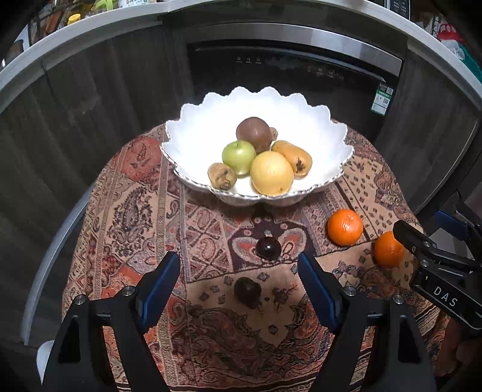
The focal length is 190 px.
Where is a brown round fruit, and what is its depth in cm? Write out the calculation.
Position in the image: (255, 131)
Edges: (240, 122), (271, 145)
Span in pixels = sqrt((271 - 240)^2 + (145 - 122)^2) = 39 px
True span ≈ 6.0 cm
Depth = focal length * true span / span in pixels = 190 * 6.0 / 39 = 29.2 cm
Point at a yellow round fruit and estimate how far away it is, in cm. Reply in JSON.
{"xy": [271, 172], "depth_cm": 21.2}
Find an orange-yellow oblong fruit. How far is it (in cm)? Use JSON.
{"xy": [293, 157], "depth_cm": 24.0}
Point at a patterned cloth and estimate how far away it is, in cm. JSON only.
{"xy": [126, 211], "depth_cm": 24.9}
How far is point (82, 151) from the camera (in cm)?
30.4
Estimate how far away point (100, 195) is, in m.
0.273
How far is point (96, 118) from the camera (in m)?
0.305
